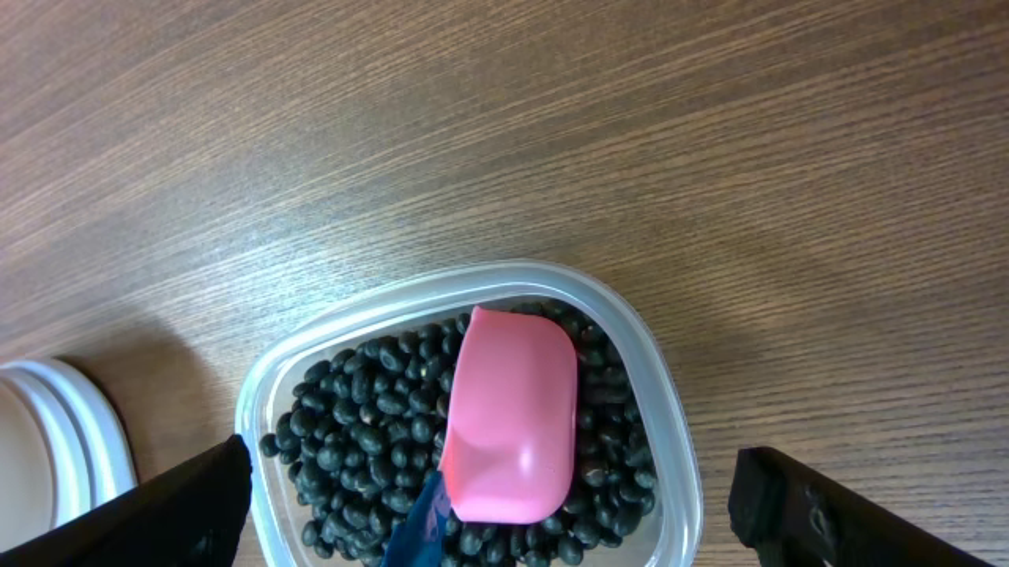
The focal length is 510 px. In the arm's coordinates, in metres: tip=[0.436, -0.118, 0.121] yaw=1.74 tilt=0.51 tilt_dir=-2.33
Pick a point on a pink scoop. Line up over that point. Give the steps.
Pink scoop: at (510, 440)
Going straight down, the gripper lands at: (575, 380)
Gap right in the image ≈ -0.016 m
Gap up in the image ≈ -0.016 m
Image right, in the arm's axes = (cos(yaw), sin(yaw)) = (cos(1.74), sin(1.74)) = (-0.168, 0.986)
Image up, in the arm's axes = (-sin(yaw), cos(yaw)) = (-0.986, -0.168)
Move = gap right × image right + gap up × image up = -0.016 × (-0.168, 0.986) + (-0.016) × (-0.986, -0.168) = (0.018, -0.013) m
New position = tip + move = (0.436, -0.118) + (0.018, -0.013) = (0.454, -0.131) m
Length of the move = √(0.018² + (-0.013)²) = 0.022 m
Lined up before moving (within 0.02 m)? 0.022 ≥ 0.02, so no
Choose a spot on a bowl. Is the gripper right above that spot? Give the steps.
Bowl: at (415, 301)
Going straight down, the gripper lands at: (575, 380)
Gap right in the image ≈ -0.053 m
Gap up in the image ≈ 0.026 m
Image right, in the arm's axes = (cos(yaw), sin(yaw)) = (cos(1.74), sin(1.74)) = (-0.168, 0.986)
Image up, in the arm's axes = (-sin(yaw), cos(yaw)) = (-0.986, -0.168)
Move = gap right × image right + gap up × image up = -0.053 × (-0.168, 0.986) + 0.026 × (-0.986, -0.168) = (-0.017, -0.057) m
New position = tip + move = (0.436, -0.118) + (-0.017, -0.057) = (0.419, -0.175) m
Length of the move = √((-0.017)² + (-0.057)²) = 0.059 m
Lined up (within 0.02 m)? 0.059 ≥ 0.02, so no
